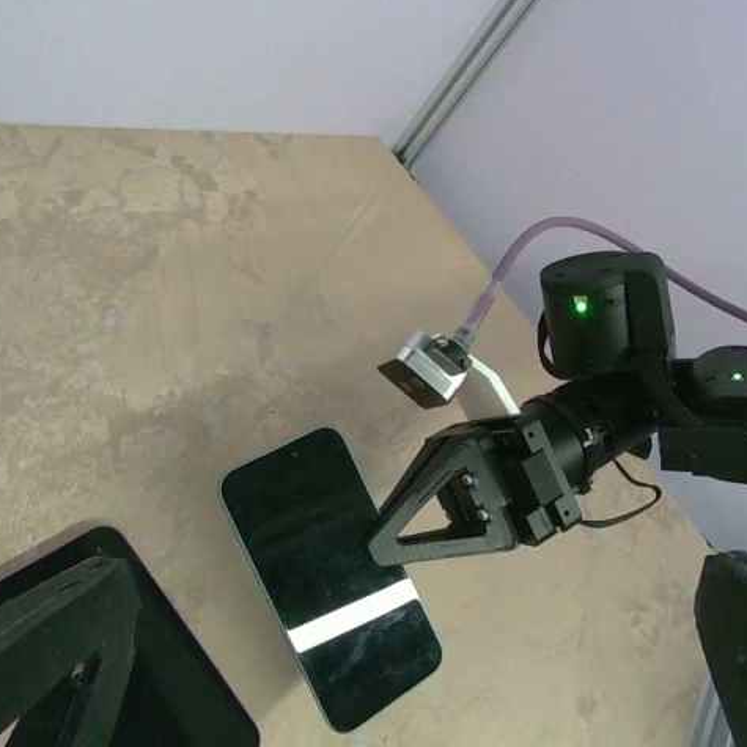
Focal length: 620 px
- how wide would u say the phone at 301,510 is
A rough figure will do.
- 5 centimetres
